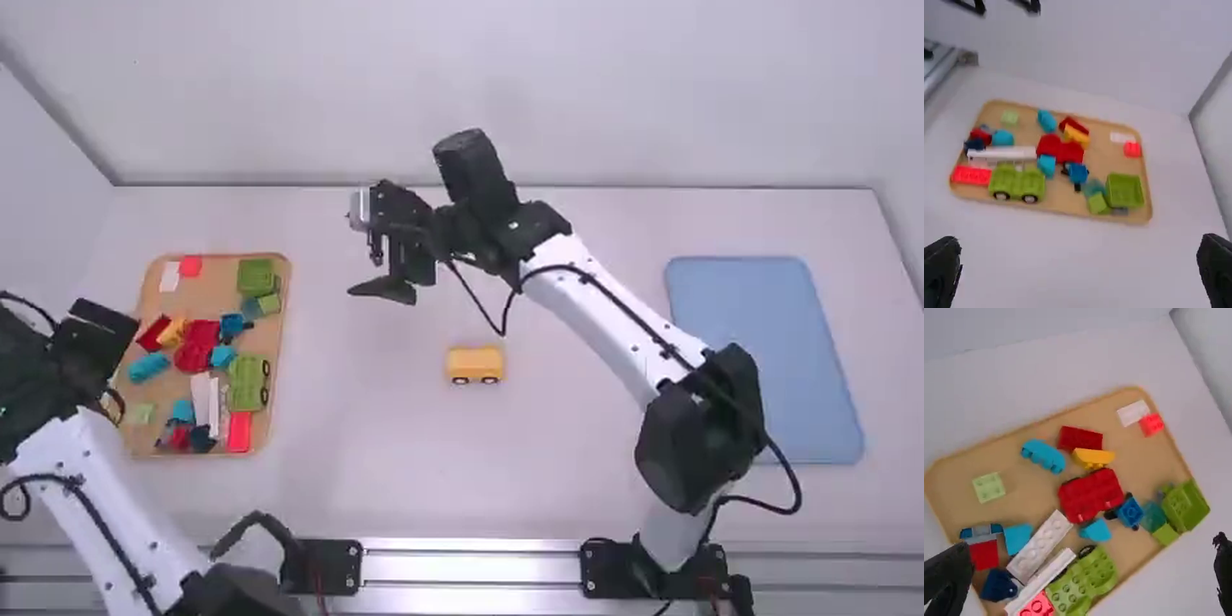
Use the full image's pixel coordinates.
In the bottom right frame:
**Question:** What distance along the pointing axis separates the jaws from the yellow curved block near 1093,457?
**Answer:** Roughly 10.3 inches

